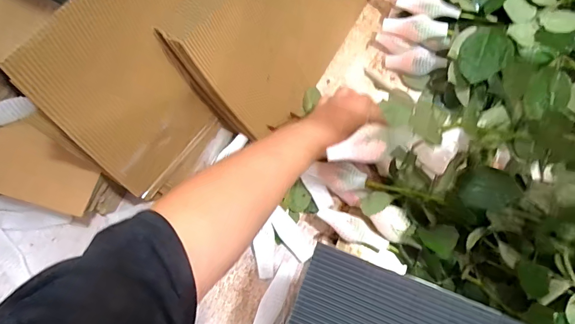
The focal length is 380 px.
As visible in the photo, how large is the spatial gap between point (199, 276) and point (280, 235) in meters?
0.20

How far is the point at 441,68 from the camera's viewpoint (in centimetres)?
52.4

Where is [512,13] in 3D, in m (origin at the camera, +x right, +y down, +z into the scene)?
(0.288, -0.190, 0.489)

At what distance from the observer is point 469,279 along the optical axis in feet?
1.35

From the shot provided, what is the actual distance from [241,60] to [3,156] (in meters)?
0.28

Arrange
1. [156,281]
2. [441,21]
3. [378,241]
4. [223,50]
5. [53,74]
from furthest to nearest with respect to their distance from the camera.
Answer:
[441,21] > [378,241] > [223,50] > [53,74] > [156,281]

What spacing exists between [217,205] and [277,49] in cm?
25.4

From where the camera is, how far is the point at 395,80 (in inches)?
22.11

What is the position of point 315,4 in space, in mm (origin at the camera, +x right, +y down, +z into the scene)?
(38, -214, 520)

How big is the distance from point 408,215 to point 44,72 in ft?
1.21

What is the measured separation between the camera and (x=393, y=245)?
43.9cm

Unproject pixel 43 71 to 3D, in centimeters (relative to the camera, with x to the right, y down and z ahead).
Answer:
(-17.9, -6.7, 28.1)

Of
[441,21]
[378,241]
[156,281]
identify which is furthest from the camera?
[441,21]

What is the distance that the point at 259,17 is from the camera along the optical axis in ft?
1.46

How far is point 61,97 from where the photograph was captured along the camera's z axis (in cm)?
30.7

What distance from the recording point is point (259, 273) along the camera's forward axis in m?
0.47

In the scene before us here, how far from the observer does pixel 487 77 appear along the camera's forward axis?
0.47 m

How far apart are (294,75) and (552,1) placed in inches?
13.88

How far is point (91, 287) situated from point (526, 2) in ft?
1.86

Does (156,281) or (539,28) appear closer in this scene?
(156,281)

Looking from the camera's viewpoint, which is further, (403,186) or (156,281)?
(403,186)

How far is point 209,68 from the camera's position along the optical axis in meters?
0.41

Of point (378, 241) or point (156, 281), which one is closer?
point (156, 281)
